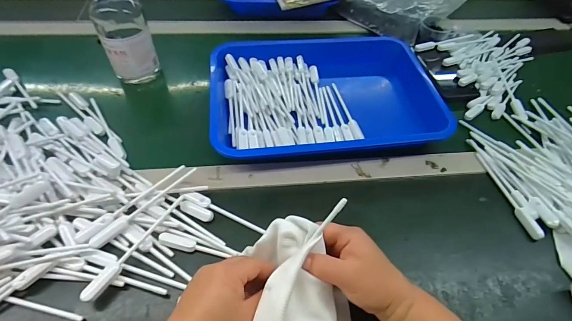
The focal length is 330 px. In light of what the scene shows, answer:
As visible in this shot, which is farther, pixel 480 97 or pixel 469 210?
pixel 480 97

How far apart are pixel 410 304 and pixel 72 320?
0.34 metres

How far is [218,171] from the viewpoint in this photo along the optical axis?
0.47 meters

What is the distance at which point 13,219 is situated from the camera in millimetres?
386

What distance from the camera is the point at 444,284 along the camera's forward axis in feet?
1.26

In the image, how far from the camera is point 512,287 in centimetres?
38.1

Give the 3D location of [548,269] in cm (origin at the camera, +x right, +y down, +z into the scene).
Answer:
(32.5, 13.5, 40.0)

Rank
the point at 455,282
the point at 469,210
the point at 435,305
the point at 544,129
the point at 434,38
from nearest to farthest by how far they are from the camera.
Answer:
1. the point at 435,305
2. the point at 455,282
3. the point at 469,210
4. the point at 544,129
5. the point at 434,38

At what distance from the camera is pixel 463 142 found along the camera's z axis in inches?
20.57

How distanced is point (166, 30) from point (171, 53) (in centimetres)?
4.4

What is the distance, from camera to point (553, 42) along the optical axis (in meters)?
0.71

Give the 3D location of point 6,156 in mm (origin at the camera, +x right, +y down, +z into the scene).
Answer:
(-363, -5, 445)

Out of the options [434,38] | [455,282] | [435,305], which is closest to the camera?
[435,305]

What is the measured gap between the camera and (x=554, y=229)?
0.42m

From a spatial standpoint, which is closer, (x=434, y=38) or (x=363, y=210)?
(x=363, y=210)

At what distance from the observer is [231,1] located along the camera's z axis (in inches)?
27.72

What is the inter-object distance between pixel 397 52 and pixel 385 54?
0.02 metres

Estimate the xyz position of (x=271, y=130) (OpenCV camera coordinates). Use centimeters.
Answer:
(-2.2, -4.6, 50.3)

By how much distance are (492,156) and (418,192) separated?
0.15 meters

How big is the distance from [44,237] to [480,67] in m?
0.74

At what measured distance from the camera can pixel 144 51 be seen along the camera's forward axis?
1.824 ft

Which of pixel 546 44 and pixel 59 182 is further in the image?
pixel 546 44

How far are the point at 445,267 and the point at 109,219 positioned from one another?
0.40 metres
